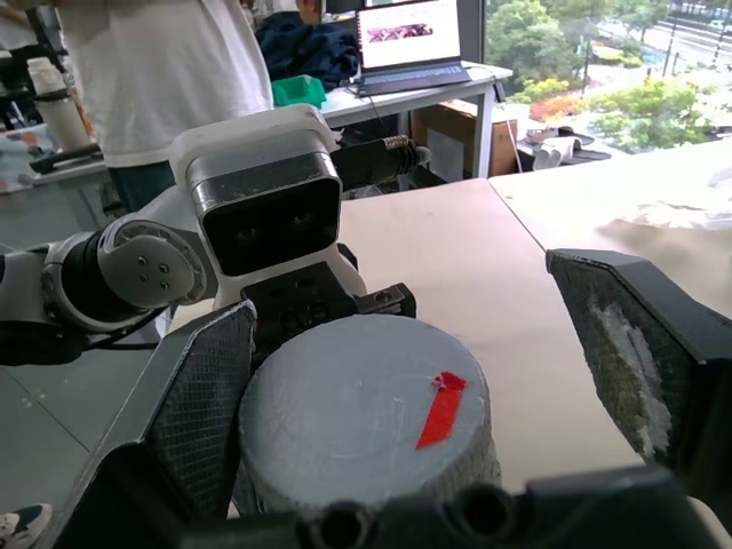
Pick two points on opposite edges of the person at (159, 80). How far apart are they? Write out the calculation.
Physical size ≈ 38.7 cm
Edge pixels: (86, 108), (256, 44)
Size in pixels = √((256 − 86)² + (108 − 44)²) = 182 px
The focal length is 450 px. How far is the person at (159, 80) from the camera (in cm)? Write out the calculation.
Depth = focal length × physical size ÷ size in pixels = 450 × 38.7 ÷ 182 = 95.7 cm
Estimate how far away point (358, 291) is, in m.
0.17
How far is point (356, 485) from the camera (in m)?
0.07
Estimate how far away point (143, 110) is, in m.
0.93
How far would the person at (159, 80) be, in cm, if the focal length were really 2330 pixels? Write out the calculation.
Depth = focal length × physical size ÷ size in pixels = 2330 × 38.7 ÷ 182 = 495.4 cm
